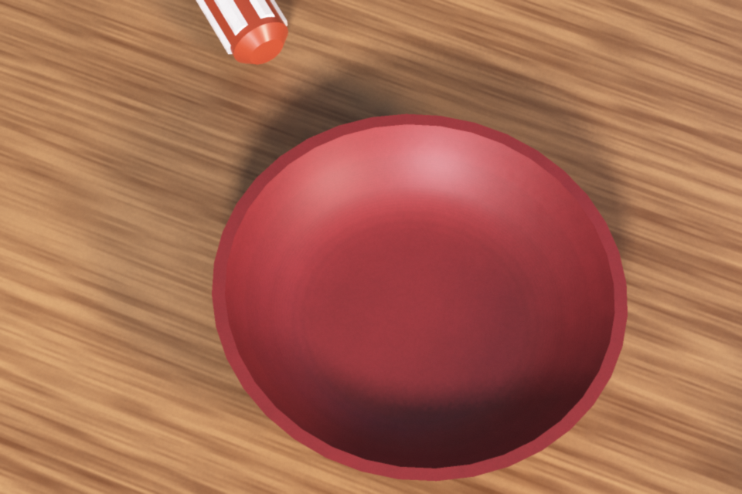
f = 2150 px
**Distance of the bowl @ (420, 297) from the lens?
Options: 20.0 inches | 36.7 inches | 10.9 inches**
20.0 inches

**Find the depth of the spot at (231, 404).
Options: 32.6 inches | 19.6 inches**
19.6 inches

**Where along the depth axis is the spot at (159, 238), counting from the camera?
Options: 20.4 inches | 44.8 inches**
20.4 inches

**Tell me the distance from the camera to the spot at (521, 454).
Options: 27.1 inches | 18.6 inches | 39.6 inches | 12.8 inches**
18.6 inches

